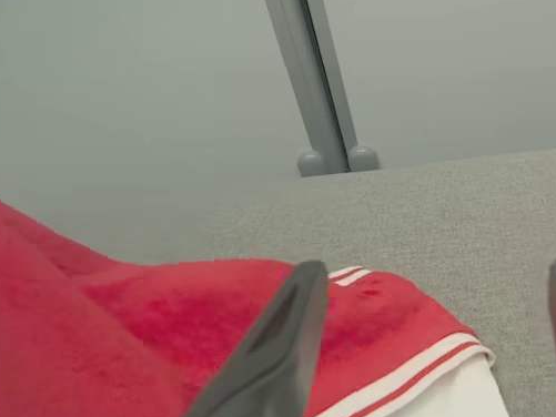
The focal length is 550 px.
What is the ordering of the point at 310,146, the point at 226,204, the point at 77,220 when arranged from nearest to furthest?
the point at 226,204, the point at 77,220, the point at 310,146

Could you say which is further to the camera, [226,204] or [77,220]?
[77,220]

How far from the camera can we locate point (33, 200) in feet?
3.049

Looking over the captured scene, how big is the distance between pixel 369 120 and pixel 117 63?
0.324m

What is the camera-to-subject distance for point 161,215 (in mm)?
430

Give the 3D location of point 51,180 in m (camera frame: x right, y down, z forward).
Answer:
(-0.318, -0.040, 0.906)

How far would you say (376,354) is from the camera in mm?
220

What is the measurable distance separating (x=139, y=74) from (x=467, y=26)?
421 millimetres

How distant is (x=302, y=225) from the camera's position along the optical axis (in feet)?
1.167

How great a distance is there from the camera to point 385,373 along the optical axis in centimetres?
20.9

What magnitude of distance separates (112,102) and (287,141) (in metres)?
0.232

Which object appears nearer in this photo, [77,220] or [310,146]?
[77,220]

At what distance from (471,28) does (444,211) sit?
382 millimetres

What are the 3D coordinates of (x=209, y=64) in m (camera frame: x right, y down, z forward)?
(-0.082, -0.180, 0.739)

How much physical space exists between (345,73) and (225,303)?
20.20 inches

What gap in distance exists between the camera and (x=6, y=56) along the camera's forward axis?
0.806 m

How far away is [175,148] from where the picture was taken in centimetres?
82.1

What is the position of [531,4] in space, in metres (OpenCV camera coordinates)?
(0.282, -0.235, 0.579)

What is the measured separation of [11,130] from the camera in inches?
34.30

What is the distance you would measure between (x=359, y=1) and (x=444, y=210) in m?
0.399

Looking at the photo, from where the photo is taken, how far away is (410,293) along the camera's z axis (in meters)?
0.245

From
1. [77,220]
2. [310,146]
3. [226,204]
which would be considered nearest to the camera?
[226,204]
